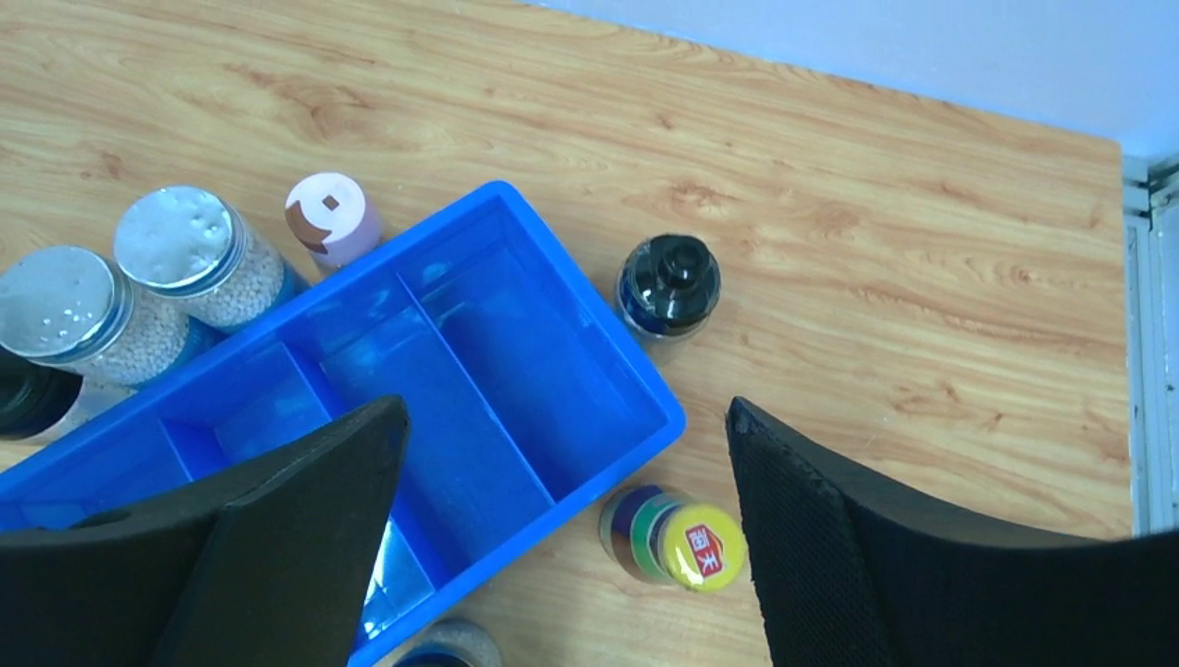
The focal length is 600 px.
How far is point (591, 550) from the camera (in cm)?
40.7
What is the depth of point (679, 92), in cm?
51.3
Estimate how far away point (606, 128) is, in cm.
49.8
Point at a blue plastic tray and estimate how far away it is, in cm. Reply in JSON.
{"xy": [465, 323], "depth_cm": 44.3}
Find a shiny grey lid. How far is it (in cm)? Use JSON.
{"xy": [59, 288], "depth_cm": 28.4}
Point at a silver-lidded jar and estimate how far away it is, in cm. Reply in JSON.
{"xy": [189, 250], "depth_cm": 29.3}
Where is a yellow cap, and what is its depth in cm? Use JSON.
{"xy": [701, 545], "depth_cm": 23.0}
